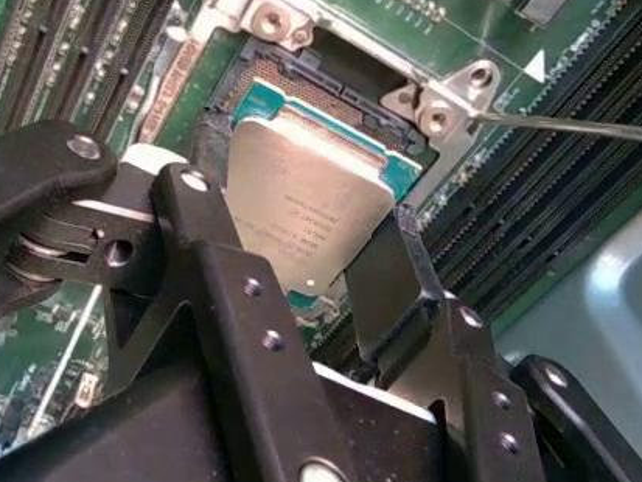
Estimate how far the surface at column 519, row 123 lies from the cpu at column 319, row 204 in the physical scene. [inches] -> That's roughly 1.9 in.
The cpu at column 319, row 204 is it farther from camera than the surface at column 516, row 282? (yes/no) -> no
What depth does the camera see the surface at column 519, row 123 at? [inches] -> About 5.6 in from the camera.
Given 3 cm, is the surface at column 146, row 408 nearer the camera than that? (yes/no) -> no
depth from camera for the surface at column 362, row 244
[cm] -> Roughly 16.0 cm from the viewpoint.
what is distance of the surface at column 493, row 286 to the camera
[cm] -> It's 19.3 cm away.
